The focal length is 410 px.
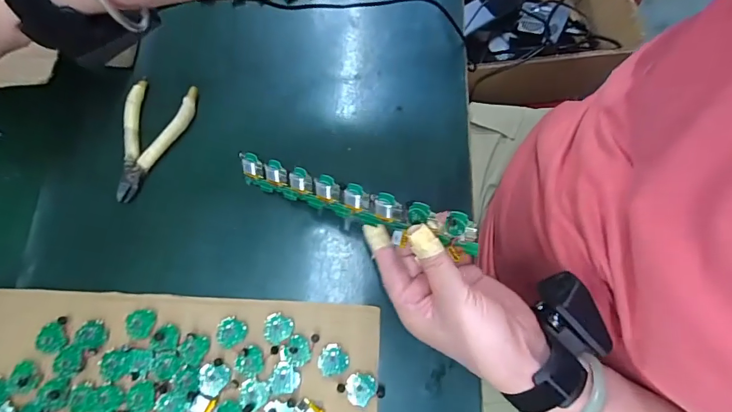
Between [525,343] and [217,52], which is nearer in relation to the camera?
[525,343]

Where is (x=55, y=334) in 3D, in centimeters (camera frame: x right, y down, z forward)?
(-25.9, 10.7, 34.5)

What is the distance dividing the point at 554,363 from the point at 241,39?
0.41 meters

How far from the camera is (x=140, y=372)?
338mm

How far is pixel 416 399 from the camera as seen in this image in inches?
13.82

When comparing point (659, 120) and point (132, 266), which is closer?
point (659, 120)

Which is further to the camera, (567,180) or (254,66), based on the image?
(254,66)

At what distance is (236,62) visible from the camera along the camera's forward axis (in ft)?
1.40

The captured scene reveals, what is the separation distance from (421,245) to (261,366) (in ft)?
0.56

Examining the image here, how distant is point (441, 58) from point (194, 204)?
0.30 meters

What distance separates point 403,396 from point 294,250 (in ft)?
0.52

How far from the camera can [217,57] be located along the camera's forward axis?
0.42m

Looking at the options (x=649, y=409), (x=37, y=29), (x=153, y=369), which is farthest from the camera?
(x=153, y=369)

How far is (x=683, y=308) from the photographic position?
259 millimetres

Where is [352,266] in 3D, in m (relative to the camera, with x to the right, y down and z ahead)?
(-0.013, 0.056, 0.381)

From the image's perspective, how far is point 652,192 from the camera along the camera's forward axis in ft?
0.91

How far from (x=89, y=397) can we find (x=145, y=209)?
0.528 feet

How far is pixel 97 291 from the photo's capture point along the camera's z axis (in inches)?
14.21

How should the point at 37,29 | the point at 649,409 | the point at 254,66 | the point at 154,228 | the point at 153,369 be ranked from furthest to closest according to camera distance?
the point at 254,66
the point at 154,228
the point at 153,369
the point at 649,409
the point at 37,29

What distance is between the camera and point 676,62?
0.781 ft

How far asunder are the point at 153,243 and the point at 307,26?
0.888 ft

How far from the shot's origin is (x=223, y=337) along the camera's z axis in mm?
349

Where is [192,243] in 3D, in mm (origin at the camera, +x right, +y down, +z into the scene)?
(-162, 35, 385)
